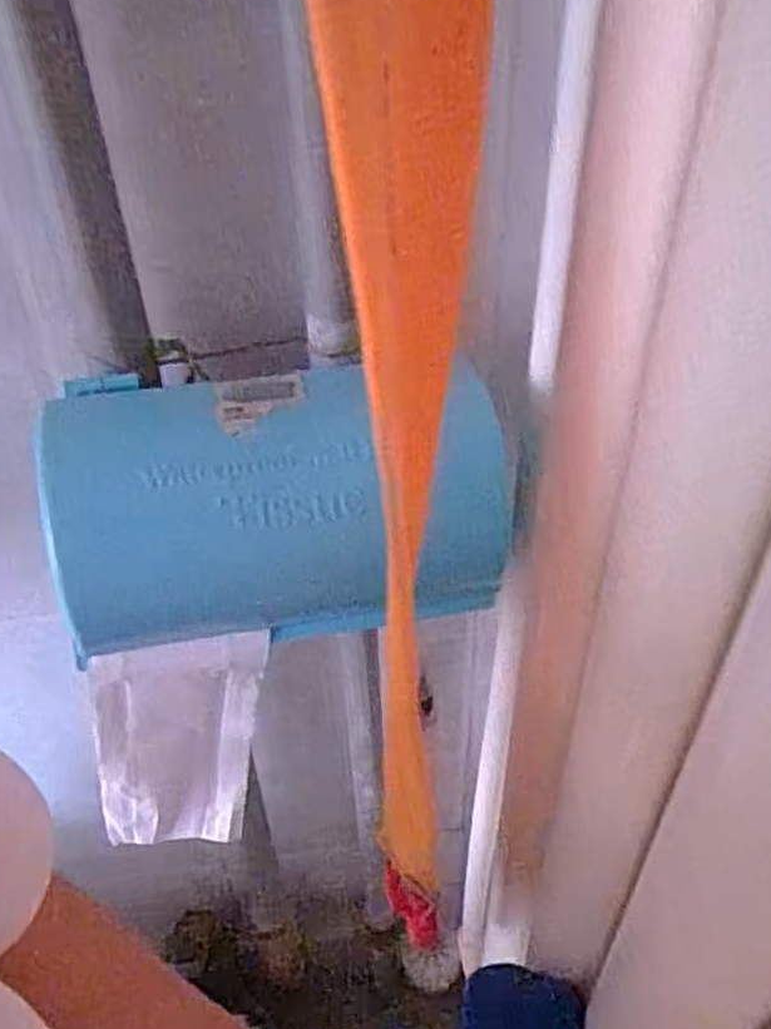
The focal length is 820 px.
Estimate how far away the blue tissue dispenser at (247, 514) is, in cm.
46.0
